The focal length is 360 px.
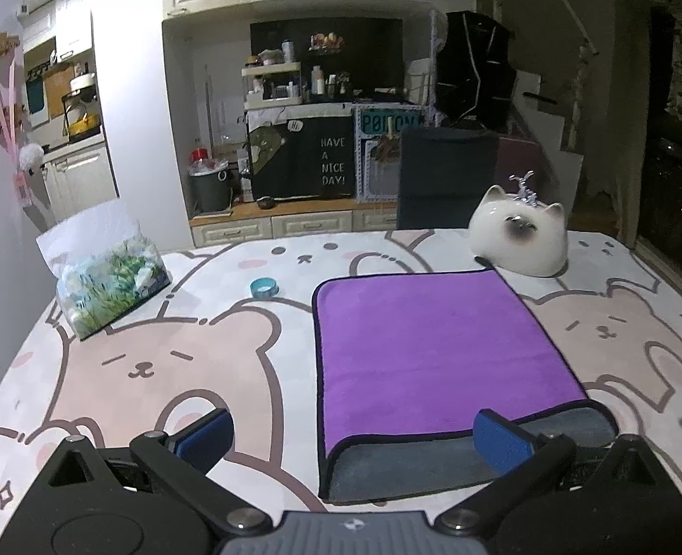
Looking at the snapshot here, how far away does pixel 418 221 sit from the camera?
4.372 feet

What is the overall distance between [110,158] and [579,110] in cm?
299.1

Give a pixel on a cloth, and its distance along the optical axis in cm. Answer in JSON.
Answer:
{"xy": [160, 362], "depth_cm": 39.5}

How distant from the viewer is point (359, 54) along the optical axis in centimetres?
203.4

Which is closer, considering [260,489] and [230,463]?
[260,489]

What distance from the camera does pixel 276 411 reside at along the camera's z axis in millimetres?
336

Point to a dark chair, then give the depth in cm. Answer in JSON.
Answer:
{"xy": [447, 176], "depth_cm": 125.7}

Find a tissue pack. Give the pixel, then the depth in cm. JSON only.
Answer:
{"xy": [111, 274], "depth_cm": 46.2}

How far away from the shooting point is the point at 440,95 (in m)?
1.80

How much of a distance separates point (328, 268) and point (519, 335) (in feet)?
0.97

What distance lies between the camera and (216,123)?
2.22 m

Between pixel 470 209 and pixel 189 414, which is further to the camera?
pixel 470 209

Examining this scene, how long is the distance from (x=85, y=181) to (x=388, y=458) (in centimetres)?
240.5

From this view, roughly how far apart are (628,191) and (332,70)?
8.016 ft

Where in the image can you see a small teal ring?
(264, 287)

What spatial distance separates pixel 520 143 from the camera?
1.78m

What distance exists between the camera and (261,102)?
188.1cm

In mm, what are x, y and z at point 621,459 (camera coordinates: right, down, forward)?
(73, 44, 65)

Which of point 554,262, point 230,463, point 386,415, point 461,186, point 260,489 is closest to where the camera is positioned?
point 260,489

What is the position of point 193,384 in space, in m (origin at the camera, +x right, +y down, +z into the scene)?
(-0.164, 0.113, 0.366)

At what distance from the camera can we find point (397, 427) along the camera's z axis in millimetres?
309

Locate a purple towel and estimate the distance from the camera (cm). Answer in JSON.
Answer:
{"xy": [432, 347], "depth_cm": 40.0}
